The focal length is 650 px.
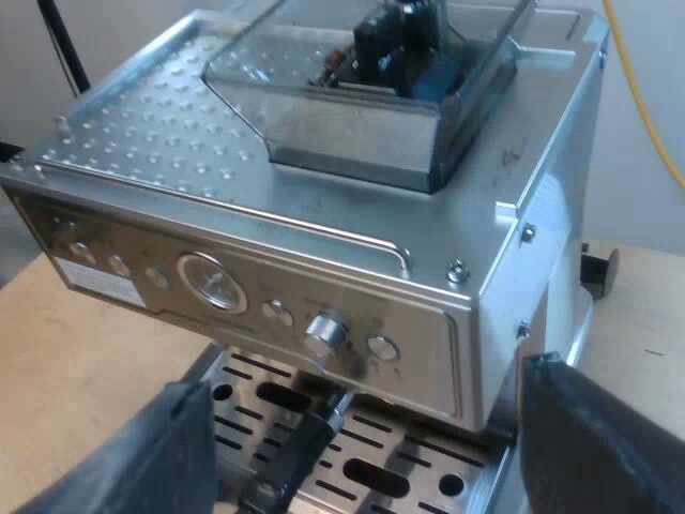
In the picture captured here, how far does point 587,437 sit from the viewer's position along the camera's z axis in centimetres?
9.0

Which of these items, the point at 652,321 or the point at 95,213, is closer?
the point at 95,213

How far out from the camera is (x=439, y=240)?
11.75 inches

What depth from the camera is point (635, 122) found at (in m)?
1.137

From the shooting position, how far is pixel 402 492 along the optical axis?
50.9cm

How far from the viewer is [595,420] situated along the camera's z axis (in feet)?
0.294

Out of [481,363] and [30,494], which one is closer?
[481,363]

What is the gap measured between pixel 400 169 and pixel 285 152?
6.8 cm

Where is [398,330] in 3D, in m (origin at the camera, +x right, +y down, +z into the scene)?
(0.022, 0.029, 0.307)

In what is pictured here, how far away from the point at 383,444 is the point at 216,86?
329 millimetres

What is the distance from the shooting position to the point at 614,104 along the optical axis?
1.132 meters

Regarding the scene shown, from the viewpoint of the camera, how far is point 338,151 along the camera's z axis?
0.330 metres

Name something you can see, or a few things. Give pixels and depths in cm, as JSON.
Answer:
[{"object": "machine", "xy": [128, 139], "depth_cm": 40.3}, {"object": "slotted drip tray", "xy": [417, 471], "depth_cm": 51.4}, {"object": "bean hopper", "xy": [364, 96], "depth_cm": 28.7}]

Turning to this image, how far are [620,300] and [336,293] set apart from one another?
468 millimetres

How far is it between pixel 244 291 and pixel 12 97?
225.6 centimetres

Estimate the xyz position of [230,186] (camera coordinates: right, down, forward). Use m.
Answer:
(-0.065, -0.044, 0.352)

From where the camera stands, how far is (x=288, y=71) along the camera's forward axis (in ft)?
1.289

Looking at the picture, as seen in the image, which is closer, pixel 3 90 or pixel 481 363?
pixel 481 363
